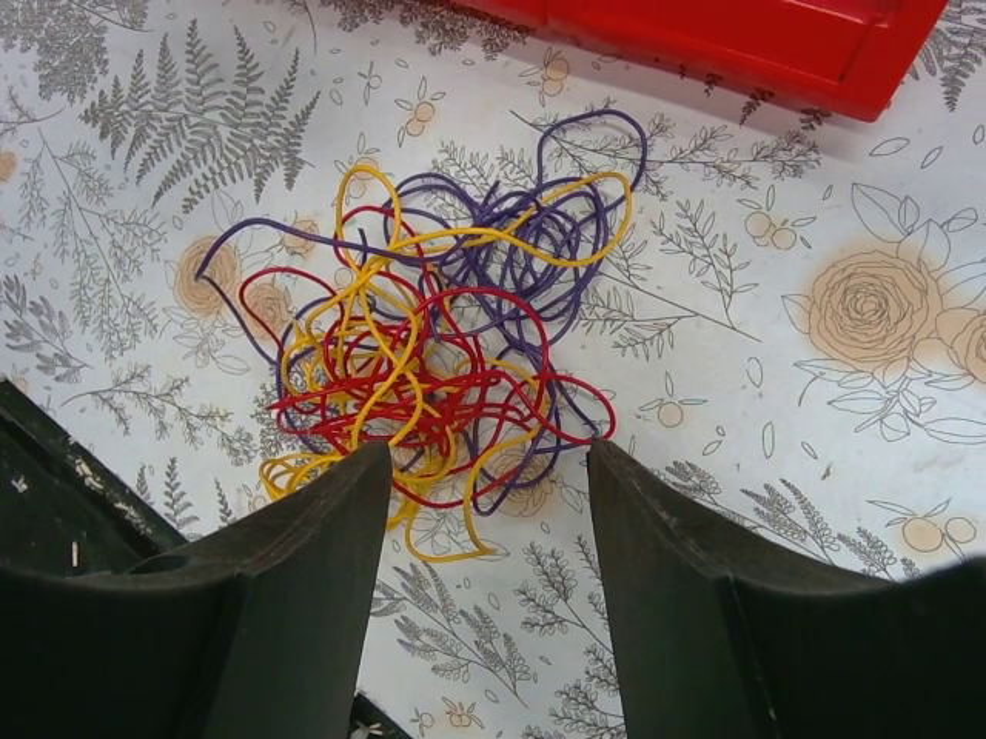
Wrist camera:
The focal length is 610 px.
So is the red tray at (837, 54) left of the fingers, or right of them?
Right
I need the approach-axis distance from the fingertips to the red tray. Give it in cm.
11.2 cm
